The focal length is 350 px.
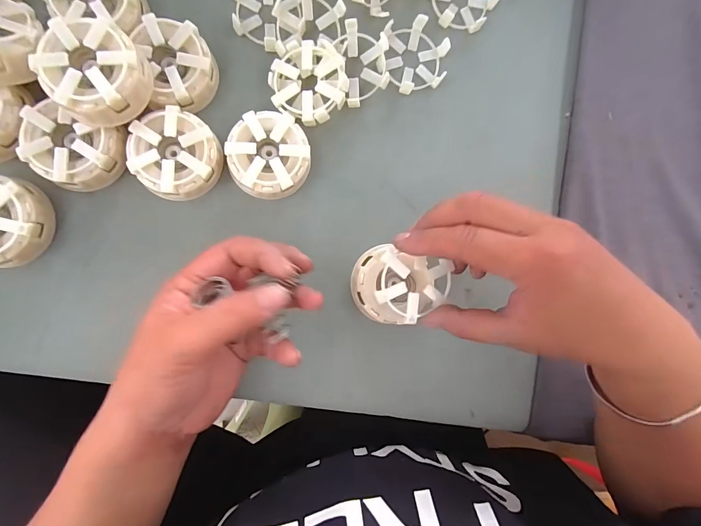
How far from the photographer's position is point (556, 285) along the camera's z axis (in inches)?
7.55

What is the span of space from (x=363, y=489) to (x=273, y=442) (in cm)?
15.9

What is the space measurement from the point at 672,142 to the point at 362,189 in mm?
291

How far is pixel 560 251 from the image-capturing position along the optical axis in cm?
19.0

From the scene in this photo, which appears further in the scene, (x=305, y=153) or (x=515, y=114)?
(x=515, y=114)

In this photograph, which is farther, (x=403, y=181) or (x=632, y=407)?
(x=403, y=181)

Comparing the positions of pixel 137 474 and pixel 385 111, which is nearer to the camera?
pixel 137 474

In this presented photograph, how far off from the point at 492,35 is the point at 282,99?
194 millimetres

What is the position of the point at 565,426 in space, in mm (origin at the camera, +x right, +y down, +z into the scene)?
(181, 138, 311)

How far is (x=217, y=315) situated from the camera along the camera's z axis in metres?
0.182

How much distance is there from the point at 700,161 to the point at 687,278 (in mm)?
110

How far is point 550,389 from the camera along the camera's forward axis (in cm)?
31.8

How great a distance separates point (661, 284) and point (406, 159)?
26.3cm

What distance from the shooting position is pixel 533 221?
203 millimetres

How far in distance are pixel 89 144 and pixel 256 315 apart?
0.582 feet

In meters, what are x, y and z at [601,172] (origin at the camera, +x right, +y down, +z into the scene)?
(0.222, -0.081, 0.320)

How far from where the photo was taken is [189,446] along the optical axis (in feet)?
0.761

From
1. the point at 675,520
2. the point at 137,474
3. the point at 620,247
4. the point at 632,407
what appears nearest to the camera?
the point at 137,474

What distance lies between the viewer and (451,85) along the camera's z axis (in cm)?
30.2

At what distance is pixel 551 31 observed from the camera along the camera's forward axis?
317 millimetres

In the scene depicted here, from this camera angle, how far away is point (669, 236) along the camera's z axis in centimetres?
34.1

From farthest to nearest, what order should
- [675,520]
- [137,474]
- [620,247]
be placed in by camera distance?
[620,247]
[675,520]
[137,474]

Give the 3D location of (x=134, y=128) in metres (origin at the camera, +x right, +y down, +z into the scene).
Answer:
(-0.151, -0.094, 0.234)
